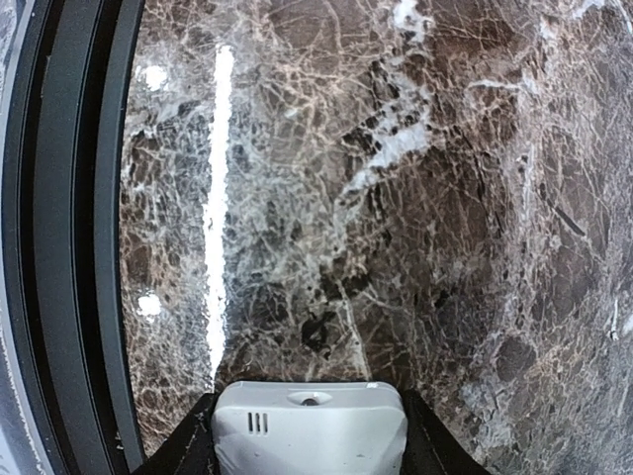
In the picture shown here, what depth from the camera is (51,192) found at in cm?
9.2

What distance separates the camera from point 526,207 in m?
0.089

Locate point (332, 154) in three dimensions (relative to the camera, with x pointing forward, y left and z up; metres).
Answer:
(0.089, -0.007, 0.022)

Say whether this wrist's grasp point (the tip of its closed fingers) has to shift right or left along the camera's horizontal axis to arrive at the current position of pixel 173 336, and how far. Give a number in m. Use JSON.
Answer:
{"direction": "left", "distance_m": 0.041}

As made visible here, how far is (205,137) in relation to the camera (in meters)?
0.089

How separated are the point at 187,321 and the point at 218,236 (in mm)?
28

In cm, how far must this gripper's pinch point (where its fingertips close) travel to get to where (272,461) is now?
2.1

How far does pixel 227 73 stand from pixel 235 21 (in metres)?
0.018

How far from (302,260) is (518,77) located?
3.52 inches

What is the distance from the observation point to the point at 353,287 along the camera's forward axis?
92mm

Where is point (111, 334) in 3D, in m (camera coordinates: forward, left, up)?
(0.096, 0.065, -0.032)

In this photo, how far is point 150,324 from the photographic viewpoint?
9.5cm

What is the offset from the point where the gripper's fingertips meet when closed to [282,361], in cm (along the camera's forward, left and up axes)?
(0.1, 0.8, 1.6)

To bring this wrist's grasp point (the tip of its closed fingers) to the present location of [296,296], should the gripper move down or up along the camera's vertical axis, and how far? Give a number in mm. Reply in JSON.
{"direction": "up", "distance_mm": 36}

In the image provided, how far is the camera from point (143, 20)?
0.282ft

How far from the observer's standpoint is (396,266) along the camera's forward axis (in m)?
0.092

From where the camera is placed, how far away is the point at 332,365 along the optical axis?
9.5cm

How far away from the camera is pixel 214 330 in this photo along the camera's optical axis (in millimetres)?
95

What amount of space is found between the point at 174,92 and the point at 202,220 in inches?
1.54

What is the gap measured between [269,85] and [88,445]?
0.494 ft

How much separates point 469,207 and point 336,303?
0.047 metres

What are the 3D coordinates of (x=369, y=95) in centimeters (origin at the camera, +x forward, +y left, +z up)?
(8.7, -1.7, 4.0)
